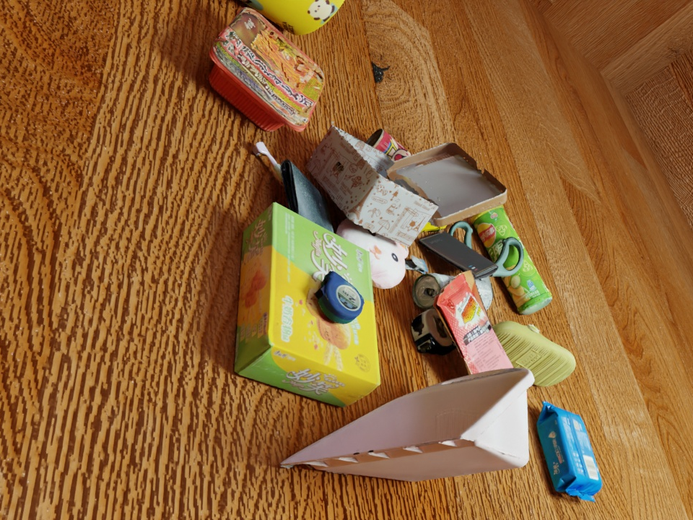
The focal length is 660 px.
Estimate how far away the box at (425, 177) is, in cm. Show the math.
Edge pixels: (307, 168), (506, 196)
True span across the line of sight ≈ 30.5 cm
Span in the image = √((506 − 307)² + (196 − 168)²) = 201 px
Distance from the camera = focal length × true span / span in the image = 660 × 30.5 / 201 = 100.1 cm
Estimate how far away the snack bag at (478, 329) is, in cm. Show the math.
Edge pixels: (457, 275), (499, 370)
True span across the line of sight ≈ 15.5 cm
Span in the image = √((499 − 457)² + (370 − 275)²) = 104 px
Distance from the camera = focal length × true span / span in the image = 660 × 15.5 / 104 = 98.4 cm
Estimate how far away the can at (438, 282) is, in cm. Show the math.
Edge pixels: (411, 291), (493, 291)
True span across the line of sight ≈ 13.2 cm
Span in the image = 493 − 411 = 82 px
Distance from the camera = focal length × true span / span in the image = 660 × 13.2 / 82 = 106.2 cm
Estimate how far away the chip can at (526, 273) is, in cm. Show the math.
Edge pixels: (486, 211), (538, 310)
True span across the line of sight ≈ 21.7 cm
Span in the image = √((538 − 486)² + (310 − 211)²) = 112 px
Distance from the camera = focal length × true span / span in the image = 660 × 21.7 / 112 = 127.9 cm
